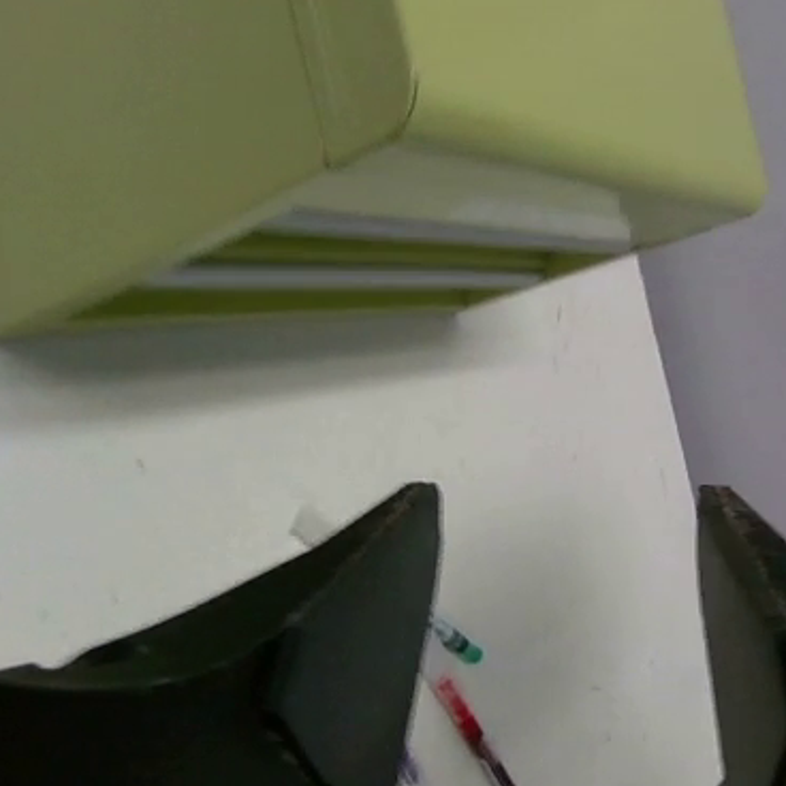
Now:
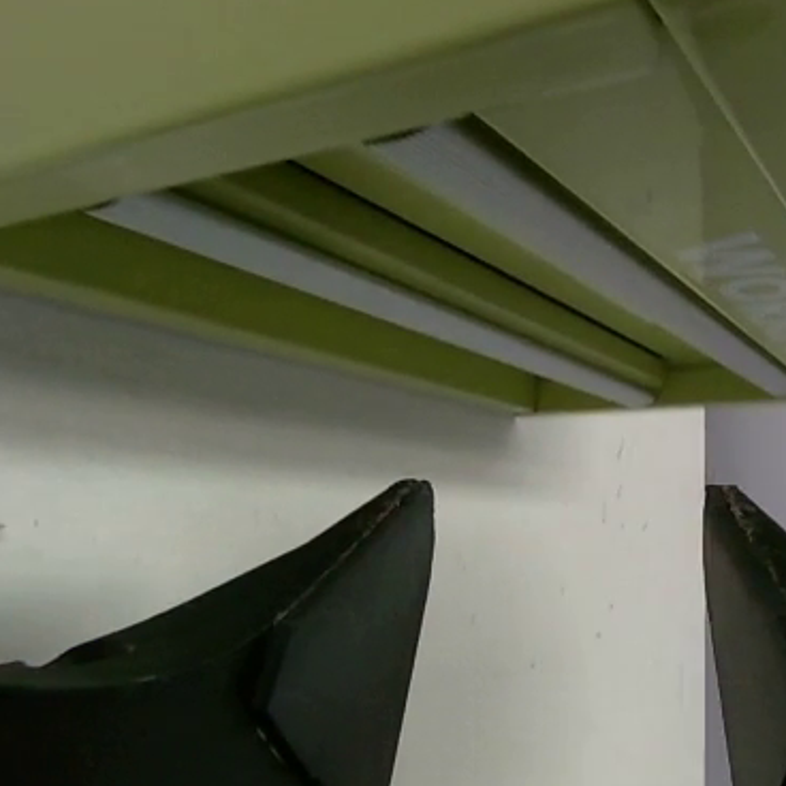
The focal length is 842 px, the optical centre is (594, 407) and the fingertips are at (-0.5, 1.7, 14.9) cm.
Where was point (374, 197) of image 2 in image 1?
[297, 235]
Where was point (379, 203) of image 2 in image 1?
[302, 236]
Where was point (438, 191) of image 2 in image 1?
[324, 228]
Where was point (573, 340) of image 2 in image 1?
[471, 261]
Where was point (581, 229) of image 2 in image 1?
[425, 222]
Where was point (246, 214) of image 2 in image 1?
[231, 258]
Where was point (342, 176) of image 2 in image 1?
[269, 233]
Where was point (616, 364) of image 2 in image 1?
[507, 263]
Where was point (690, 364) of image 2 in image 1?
[560, 246]
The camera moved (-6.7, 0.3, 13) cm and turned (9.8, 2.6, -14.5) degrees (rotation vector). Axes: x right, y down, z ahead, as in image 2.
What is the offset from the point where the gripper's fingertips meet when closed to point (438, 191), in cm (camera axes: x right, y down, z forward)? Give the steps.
In image 1: (324, 228)
Lens distortion: small
With the camera's turn undone = (324, 228) rotated by (-9.8, -2.6, 14.5) degrees = (325, 306)
Disparity in y = 306 − 191 = 115 px
Pixels from centre = 306 − 407 = -101 px
Depth = (focal length × move down − pixels from centre × move ahead) / disparity = (842 × 0.3 − (-101) × 13) / 115 = (252.6 − (-1313)) / 115 = 1565.6 / 115 = 13.6 cm
Right of the camera = (x − centre x) × depth / focal length = (438 − 594) × 13.6 / 842 = -2.5 cm
Down from the camera = (y − centre y) × depth / focal length = (191 − 407) × 13.6 / 842 = -3.5 cm
Offset = (right, down, depth) − fingertips = (-2.5, -3.5, 13.6) − (-0.5, 1.7, 14.9) = (-2.0, -5.2, -1.3) cm
Is that point where the fingertips would close? no
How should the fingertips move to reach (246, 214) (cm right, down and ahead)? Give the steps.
In image 1: (231, 258)
Lens distortion: small
With the camera's turn undone = (231, 258) rotated by (-9.8, -2.6, 14.5) degrees = (226, 311)
Disparity in y = 311 − 214 = 97 px
Pixels from centre = 311 − 407 = -96 px
Depth = (focal length × move down − pixels from centre × move ahead) / disparity = (842 × 0.3 − (-96) × 13) / 97 = (252.6 − (-1248)) / 97 = 1500.6 / 97 = 15.5 cm
Right of the camera = (x − centre x) × depth / focal length = (246 − 594) × 15.5 / 842 = -6.4 cm
Down from the camera = (y − centre y) × depth / focal length = (214 − 407) × 15.5 / 842 = -3.6 cm
Offset = (right, down, depth) − fingertips = (-6.4, -3.6, 15.5) − (-0.5, 1.7, 14.9) = (-5.9, -5.3, 0.6) cm
Is that point where the fingertips would close? no
